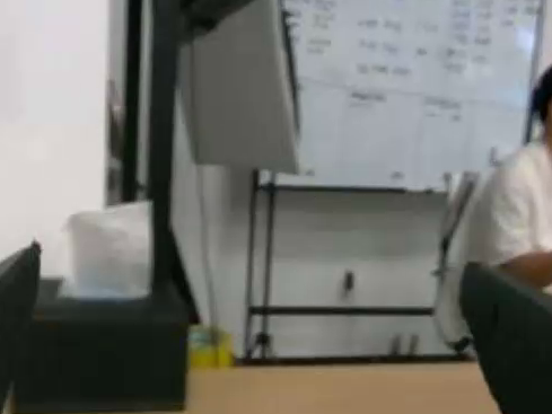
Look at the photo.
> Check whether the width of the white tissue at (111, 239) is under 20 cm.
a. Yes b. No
a. Yes
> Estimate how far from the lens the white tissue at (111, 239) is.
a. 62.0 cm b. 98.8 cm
a. 62.0 cm
